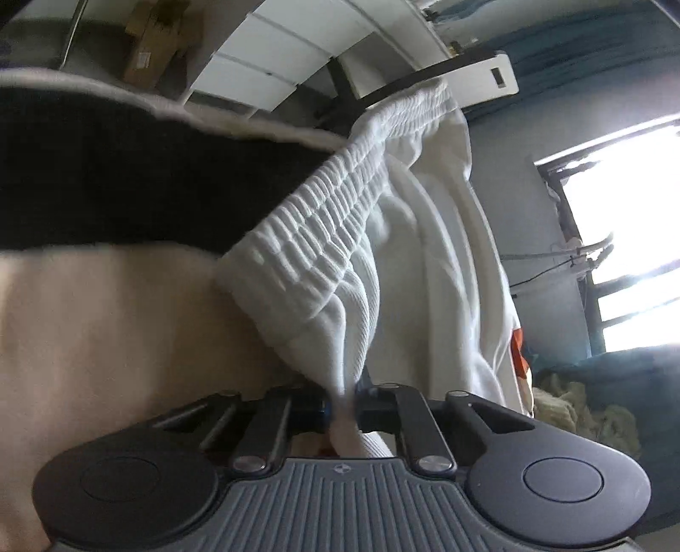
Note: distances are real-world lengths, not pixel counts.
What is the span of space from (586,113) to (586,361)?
4.198 feet

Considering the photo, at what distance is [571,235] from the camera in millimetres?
1327

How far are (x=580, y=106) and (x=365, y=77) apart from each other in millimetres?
1155

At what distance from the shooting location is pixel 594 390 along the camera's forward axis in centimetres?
117.4

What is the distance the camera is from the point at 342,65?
0.980 m

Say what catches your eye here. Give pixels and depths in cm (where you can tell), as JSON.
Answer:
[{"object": "striped blanket", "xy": [97, 322]}, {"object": "white garment", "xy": [407, 271]}, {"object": "cardboard box", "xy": [148, 47]}, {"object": "ribbed elastic waistband", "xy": [315, 237]}, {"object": "window", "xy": [624, 237]}, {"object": "white slatted panel", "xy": [297, 63], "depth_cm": 87.4}]

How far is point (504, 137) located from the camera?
1389 millimetres

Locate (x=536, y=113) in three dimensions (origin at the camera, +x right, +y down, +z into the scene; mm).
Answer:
(1017, -973, 1248)

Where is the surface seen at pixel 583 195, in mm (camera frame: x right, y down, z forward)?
(1292, -555, 1298)

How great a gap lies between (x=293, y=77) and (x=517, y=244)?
51.09 inches

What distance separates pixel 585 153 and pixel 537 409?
4.393 feet

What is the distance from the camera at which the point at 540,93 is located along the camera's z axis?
1189 mm

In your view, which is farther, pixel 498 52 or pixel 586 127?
pixel 586 127

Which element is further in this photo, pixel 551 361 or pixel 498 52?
pixel 551 361

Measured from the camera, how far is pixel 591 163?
1.216m

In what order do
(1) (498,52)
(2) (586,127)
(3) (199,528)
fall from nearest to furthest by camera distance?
1. (3) (199,528)
2. (1) (498,52)
3. (2) (586,127)

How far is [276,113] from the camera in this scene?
1.241 m

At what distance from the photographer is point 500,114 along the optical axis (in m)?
1.355
